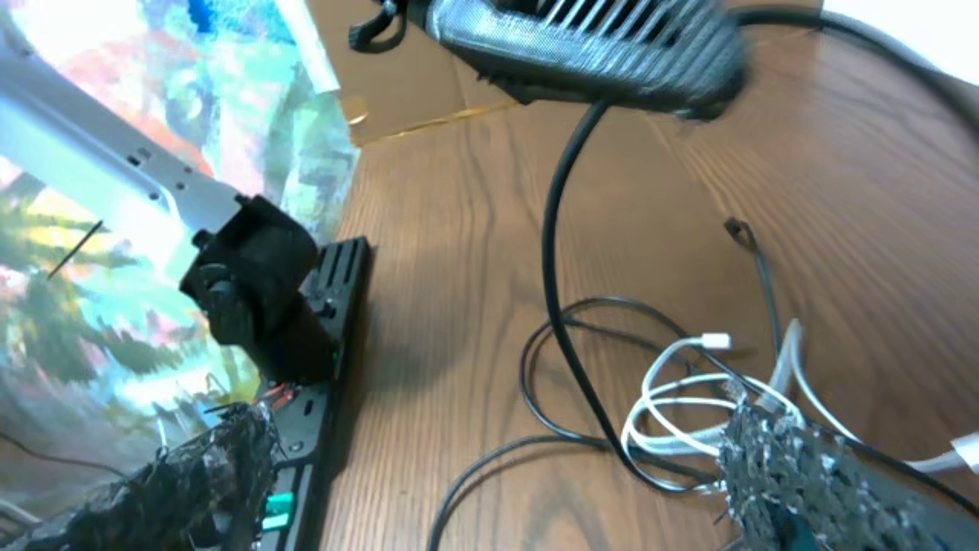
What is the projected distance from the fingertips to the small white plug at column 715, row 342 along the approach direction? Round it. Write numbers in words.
twenty-five centimetres

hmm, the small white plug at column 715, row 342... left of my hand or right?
right

